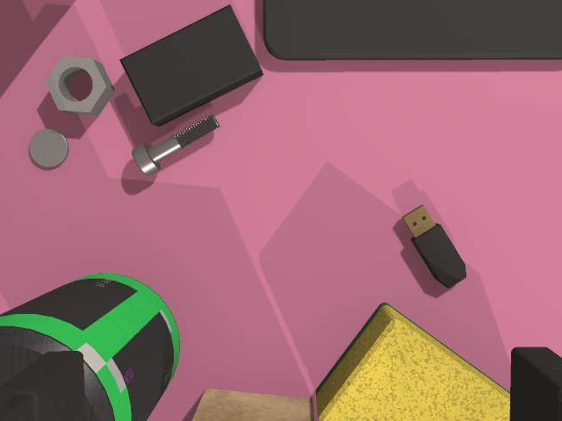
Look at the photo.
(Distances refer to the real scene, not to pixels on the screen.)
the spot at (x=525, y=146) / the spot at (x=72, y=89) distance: 22.8 cm.
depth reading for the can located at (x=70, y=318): 20.9 cm.
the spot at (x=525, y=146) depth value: 28.3 cm.
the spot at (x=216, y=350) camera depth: 29.4 cm.
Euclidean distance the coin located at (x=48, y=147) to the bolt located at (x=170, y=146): 6.4 cm.
